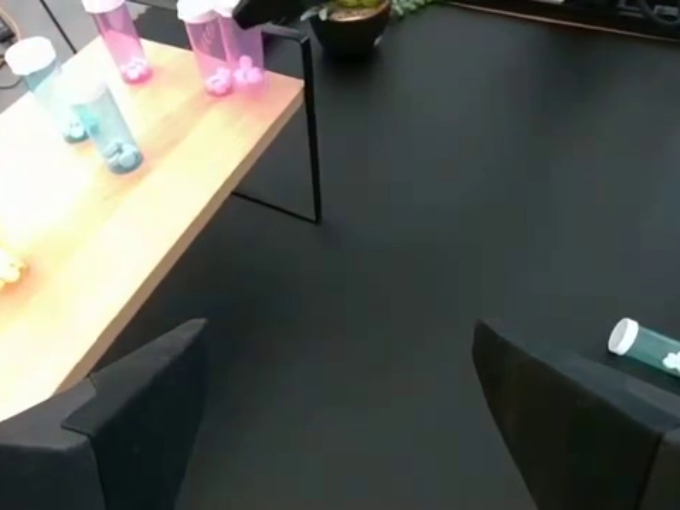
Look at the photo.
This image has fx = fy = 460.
If the image is covered over from the bottom upward, is the white cap located at x=622, y=335 hidden before the pink bottle located at x=140, y=70? yes
Someone told to hand over the left one of the white cap located at x=622, y=335 and the pink bottle located at x=140, y=70, as seen in this photo, gives the white cap located at x=622, y=335. Was that wrong? yes
Answer false or true: in the wrist camera view, the gripper is to the left of the white cap located at x=622, y=335. true
Is the left half of the image free of the pink bottle located at x=140, y=70? no
